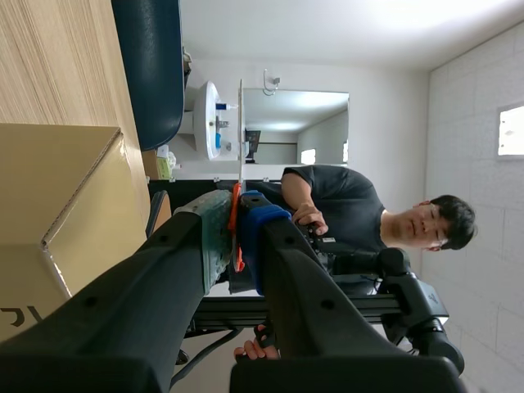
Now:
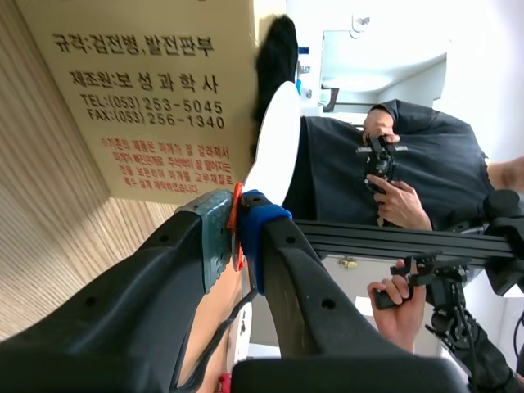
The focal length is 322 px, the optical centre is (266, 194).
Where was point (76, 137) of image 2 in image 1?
out of view
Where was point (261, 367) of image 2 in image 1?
on the gripper
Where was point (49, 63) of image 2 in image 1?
out of view
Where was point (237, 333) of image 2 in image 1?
out of view
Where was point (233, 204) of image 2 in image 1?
on the gripper
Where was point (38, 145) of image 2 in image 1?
out of view
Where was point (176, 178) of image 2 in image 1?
out of view
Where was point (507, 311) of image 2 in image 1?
hidden
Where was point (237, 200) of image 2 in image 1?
on the gripper
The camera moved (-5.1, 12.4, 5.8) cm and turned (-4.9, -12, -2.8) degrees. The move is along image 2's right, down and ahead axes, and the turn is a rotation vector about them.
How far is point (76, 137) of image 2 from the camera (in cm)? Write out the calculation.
In image 1: out of view, so can't triangulate
Depth by eye ~ 17.0 cm
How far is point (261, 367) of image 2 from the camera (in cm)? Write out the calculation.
In image 1: it moves with the camera, so can't triangulate
Depth by eye ~ 4.1 cm
